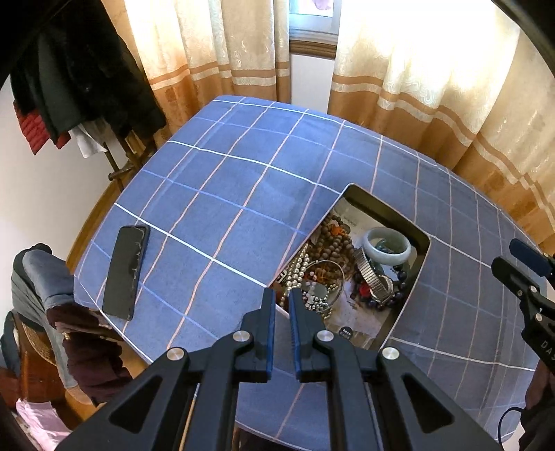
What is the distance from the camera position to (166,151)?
0.390 meters

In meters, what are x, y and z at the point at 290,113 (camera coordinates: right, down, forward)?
(0.024, -0.285, 0.423)

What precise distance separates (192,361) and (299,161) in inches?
13.94

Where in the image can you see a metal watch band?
(373,274)

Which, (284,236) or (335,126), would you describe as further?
(335,126)

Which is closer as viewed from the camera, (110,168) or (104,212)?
(110,168)

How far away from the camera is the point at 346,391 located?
50 millimetres

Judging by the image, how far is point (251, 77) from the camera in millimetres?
592

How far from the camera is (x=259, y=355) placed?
7.3cm

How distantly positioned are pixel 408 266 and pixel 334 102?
64.1 centimetres

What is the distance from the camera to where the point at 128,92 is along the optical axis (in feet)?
1.838

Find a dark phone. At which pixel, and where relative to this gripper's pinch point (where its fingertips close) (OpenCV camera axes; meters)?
(126, 272), offset (-0.248, 0.020, 0.146)

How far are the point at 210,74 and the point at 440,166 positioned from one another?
918 millimetres

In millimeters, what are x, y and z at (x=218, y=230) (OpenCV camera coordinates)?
(-91, -13, 308)

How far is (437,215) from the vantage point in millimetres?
315

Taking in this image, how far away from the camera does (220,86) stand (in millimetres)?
726

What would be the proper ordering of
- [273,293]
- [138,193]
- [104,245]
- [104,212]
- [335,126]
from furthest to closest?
[104,212]
[335,126]
[138,193]
[104,245]
[273,293]

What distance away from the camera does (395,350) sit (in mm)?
64

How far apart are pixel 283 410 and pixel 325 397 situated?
0.184ft
